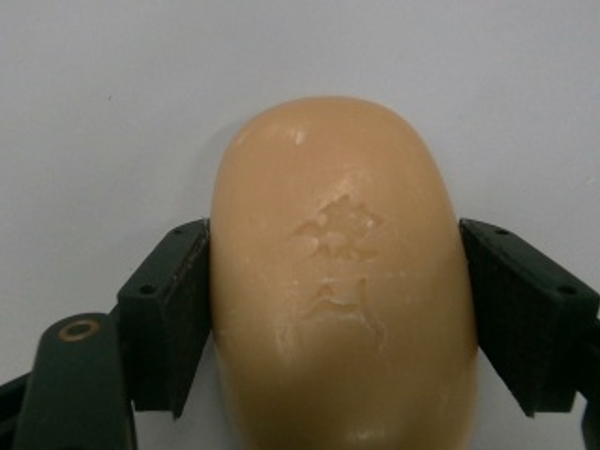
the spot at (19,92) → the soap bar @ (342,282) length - 4.4 inches.
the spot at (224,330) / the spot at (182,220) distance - 1.6 inches.
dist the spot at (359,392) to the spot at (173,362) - 1.3 inches.
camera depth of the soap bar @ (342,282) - 3.0 inches.
